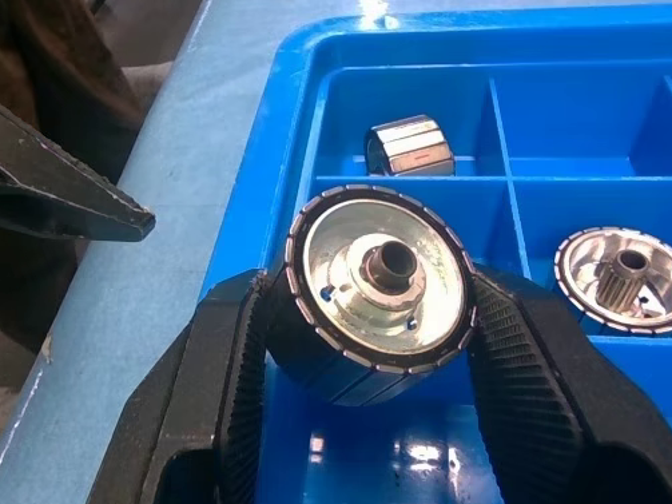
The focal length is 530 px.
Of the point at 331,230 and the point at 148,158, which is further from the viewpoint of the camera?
the point at 148,158

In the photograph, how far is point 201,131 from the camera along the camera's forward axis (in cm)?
24.8

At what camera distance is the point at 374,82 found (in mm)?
182

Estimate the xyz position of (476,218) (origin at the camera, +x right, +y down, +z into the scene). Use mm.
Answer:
(42, -10, 162)

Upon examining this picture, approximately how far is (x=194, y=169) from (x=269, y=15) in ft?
0.458

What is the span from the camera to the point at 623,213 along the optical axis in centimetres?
15.7

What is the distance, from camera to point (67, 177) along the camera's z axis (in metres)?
0.090

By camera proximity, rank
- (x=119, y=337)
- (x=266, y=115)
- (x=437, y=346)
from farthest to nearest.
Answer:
(x=119, y=337), (x=266, y=115), (x=437, y=346)

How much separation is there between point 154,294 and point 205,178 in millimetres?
61

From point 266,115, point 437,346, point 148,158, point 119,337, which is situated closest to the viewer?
point 437,346

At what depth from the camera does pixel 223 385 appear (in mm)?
67

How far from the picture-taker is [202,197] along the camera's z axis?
22.0 cm

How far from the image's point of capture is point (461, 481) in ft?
0.459

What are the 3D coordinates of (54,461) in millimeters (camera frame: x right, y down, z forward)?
(-84, 62, 155)

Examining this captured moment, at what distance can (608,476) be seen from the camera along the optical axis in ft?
0.215

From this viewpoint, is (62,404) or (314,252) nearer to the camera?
(314,252)

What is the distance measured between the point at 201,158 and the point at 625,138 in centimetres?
17.0

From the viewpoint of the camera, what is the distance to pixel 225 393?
6.6 centimetres

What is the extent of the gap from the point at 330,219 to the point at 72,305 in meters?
0.134

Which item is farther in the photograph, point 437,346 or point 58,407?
point 58,407

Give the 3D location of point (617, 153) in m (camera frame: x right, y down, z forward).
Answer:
(0.103, -0.036, 0.197)

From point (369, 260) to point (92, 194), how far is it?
5.0 centimetres

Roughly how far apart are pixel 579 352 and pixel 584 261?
0.284 feet
